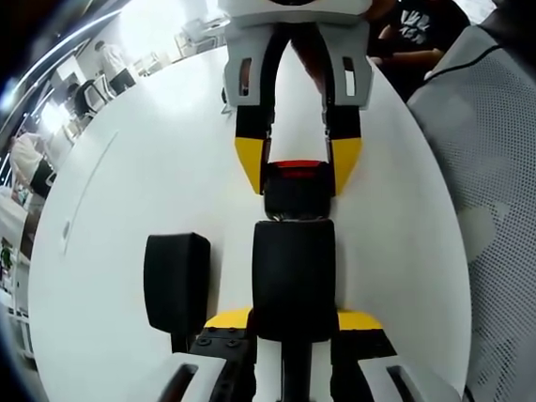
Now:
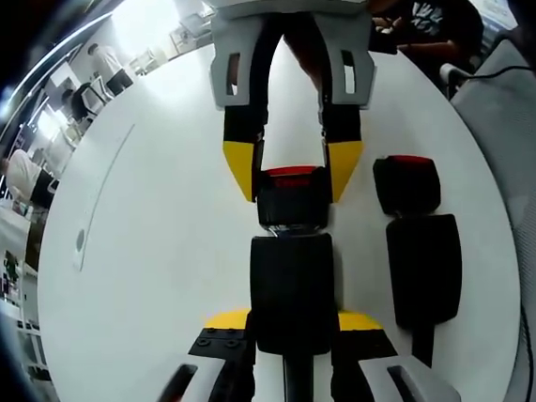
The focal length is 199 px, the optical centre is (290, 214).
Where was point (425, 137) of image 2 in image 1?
hidden
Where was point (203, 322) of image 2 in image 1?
[126, 292]
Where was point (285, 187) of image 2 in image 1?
moved
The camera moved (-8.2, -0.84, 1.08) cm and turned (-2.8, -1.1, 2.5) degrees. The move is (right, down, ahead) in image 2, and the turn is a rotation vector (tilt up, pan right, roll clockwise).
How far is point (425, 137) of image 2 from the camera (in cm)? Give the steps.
In image 1: hidden, so can't triangulate
Depth by eye ≈ 16.5 cm
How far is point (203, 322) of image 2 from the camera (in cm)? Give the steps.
In image 1: (126, 292)
Lens distortion: too large to triangulate
Depth by eye ≈ 12.3 cm
